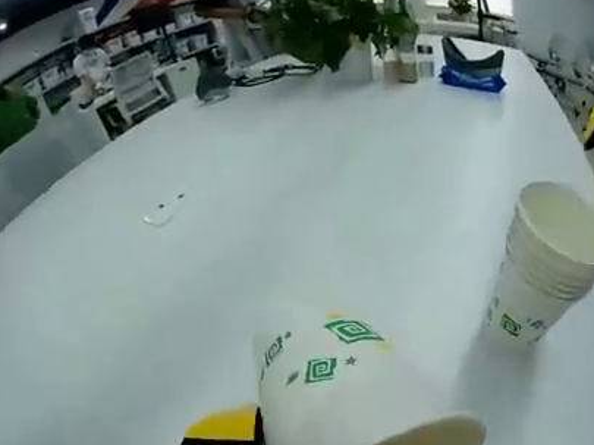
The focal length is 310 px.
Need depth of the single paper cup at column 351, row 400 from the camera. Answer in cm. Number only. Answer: 6.5
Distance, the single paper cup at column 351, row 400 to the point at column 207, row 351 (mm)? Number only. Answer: 203
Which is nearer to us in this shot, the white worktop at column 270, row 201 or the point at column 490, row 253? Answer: point at column 490, row 253
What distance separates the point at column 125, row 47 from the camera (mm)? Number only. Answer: 3847
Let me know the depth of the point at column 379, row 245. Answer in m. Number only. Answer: 0.298
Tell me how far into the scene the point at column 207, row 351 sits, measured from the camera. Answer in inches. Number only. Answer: 9.3
